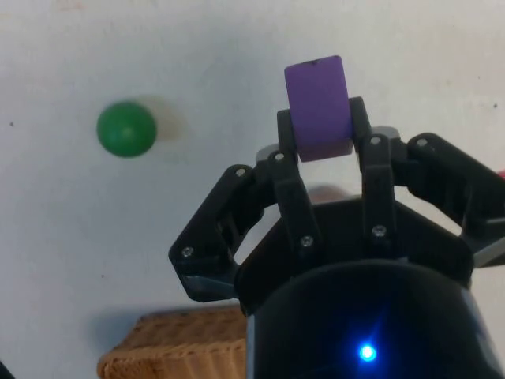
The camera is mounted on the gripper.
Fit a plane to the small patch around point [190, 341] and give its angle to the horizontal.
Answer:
~69°
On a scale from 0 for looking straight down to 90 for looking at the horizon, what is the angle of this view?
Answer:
~37°
